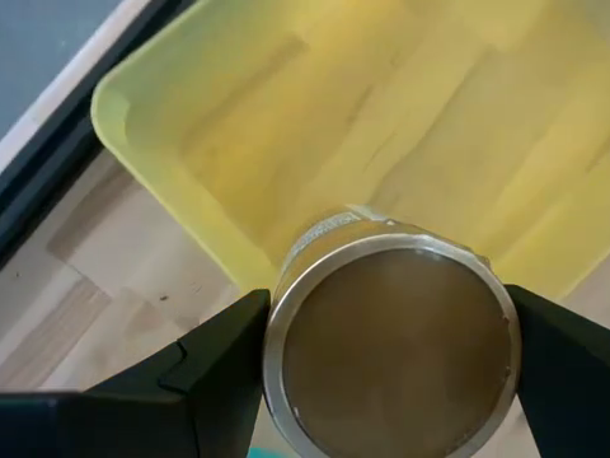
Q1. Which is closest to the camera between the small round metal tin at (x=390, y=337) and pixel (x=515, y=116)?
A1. The small round metal tin at (x=390, y=337)

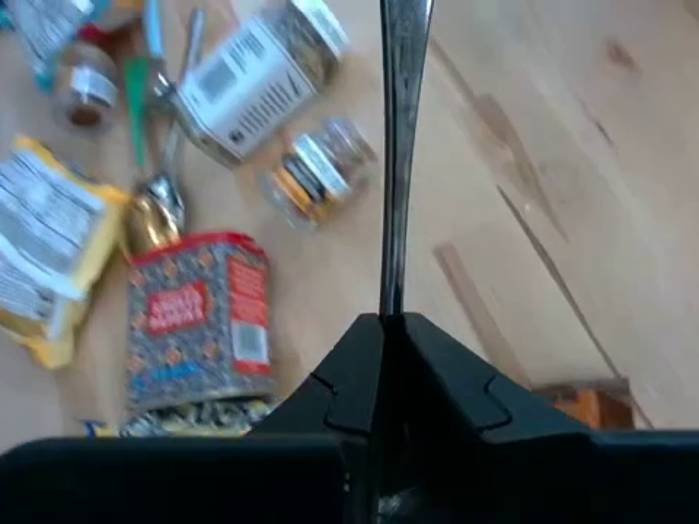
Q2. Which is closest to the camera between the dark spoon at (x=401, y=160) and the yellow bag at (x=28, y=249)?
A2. The dark spoon

